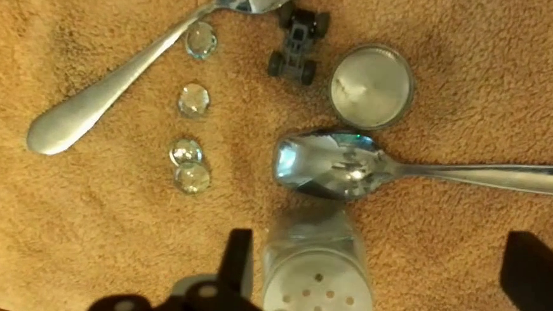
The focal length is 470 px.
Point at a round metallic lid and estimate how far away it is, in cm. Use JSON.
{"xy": [372, 88], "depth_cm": 25.1}
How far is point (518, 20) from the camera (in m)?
0.242
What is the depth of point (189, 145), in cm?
25.6
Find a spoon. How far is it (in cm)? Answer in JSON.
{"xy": [513, 176], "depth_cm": 25.4}
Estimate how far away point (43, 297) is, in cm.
27.7
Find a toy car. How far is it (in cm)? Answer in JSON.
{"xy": [296, 46], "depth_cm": 23.8}
